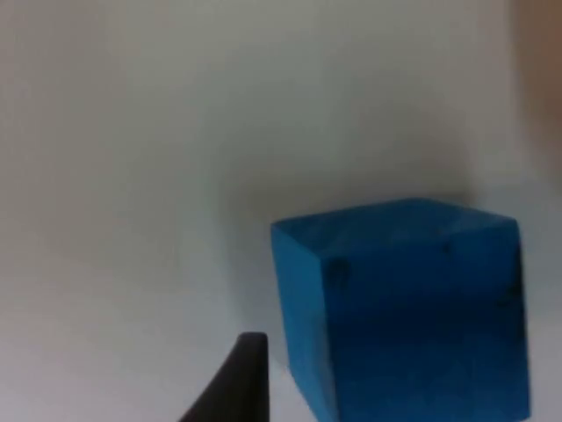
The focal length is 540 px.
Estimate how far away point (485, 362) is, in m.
0.127
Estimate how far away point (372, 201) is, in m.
0.170
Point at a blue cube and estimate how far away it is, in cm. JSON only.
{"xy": [404, 309], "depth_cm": 12.1}
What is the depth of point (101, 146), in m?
0.149
